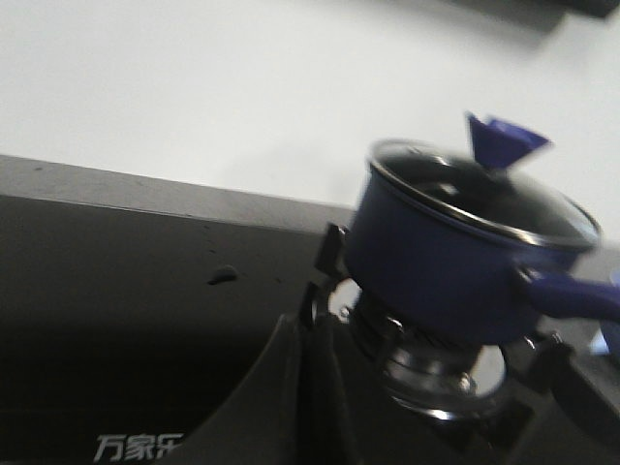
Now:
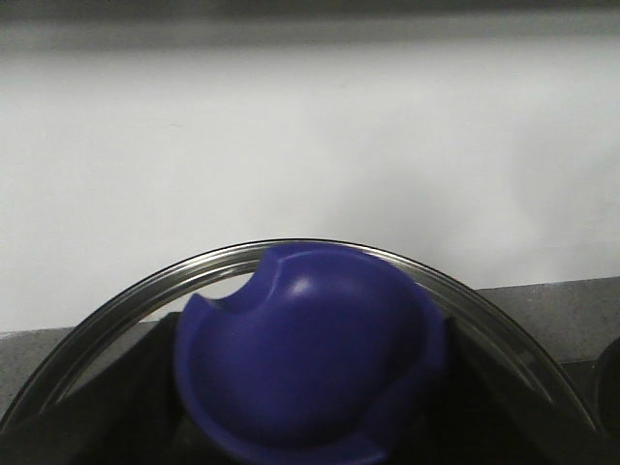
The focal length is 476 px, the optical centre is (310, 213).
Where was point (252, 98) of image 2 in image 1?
out of view
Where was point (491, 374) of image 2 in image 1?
on the gripper
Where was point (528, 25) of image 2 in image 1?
out of view
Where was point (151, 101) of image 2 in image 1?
out of view
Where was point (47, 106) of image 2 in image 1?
out of view
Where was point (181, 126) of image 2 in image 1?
out of view
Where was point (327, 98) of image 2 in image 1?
out of view
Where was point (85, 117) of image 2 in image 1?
out of view
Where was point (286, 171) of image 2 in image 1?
[189, 44]
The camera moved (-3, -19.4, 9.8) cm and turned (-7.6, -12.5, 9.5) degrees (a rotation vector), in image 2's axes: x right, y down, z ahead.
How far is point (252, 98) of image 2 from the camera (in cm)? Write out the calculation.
Match in image 1: out of view, so can't triangulate
Estimated depth ≈ 35.6 cm
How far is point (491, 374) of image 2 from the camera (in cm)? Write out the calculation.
Match in image 1: it moves with the camera, so can't triangulate
Estimated depth ≈ 8.7 cm
